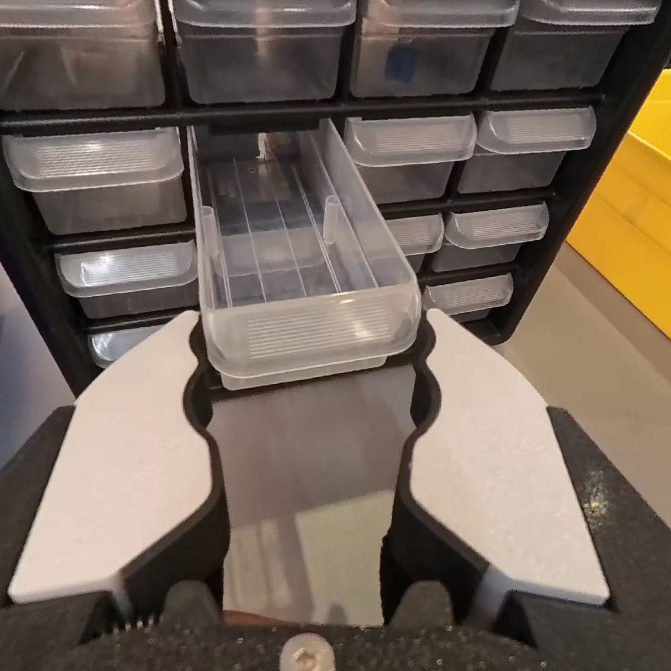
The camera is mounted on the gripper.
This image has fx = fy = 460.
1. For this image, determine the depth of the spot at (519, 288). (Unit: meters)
Estimated at 0.276 m.
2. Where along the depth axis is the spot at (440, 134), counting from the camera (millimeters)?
The camera is 190 mm from the spot at (440, 134).
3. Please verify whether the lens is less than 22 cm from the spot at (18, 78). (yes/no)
Yes
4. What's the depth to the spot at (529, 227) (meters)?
The spot at (529, 227) sits about 0.240 m away.
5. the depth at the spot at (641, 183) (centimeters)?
I'd say 33.2 cm.
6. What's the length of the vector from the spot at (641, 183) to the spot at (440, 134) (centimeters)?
22.3 cm
